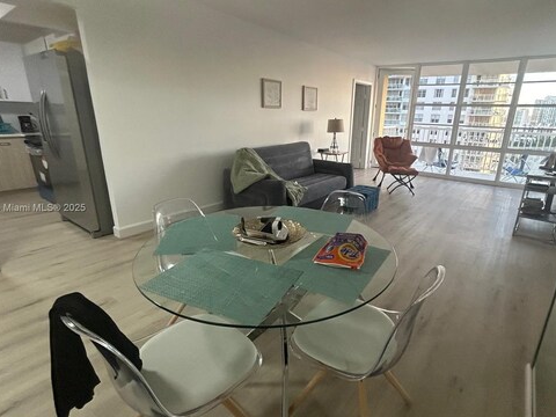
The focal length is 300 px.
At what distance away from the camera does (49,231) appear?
11.5 feet

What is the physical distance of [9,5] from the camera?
2918 mm

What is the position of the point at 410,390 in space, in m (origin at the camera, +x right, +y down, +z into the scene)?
(0.68, 0.92, 1.46)

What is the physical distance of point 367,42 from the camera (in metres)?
4.46

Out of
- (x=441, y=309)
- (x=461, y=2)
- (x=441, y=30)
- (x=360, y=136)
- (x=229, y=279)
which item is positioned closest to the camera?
(x=229, y=279)

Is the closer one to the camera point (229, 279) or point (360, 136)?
point (229, 279)

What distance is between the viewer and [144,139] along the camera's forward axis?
3.23 m

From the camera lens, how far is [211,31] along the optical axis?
3495mm

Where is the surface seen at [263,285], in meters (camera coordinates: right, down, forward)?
(-0.05, 0.30, 1.17)

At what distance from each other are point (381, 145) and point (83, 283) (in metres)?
4.87

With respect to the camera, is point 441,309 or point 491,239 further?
point 491,239

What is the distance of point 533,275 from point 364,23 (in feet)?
10.8

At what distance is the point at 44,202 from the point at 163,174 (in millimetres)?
2209

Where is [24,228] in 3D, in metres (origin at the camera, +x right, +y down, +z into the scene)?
(-2.73, 0.22, 3.58)

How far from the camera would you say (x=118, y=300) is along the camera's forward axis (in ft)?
7.41

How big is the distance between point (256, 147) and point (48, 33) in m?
3.12

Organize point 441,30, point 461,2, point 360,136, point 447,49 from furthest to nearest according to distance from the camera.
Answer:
point 360,136
point 447,49
point 441,30
point 461,2

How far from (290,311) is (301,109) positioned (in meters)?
4.29

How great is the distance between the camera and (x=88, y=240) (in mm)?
3259

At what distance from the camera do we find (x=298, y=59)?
4.62 metres

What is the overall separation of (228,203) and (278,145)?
3.89ft

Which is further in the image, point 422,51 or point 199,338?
point 422,51

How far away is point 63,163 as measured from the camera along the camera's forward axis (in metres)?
3.37
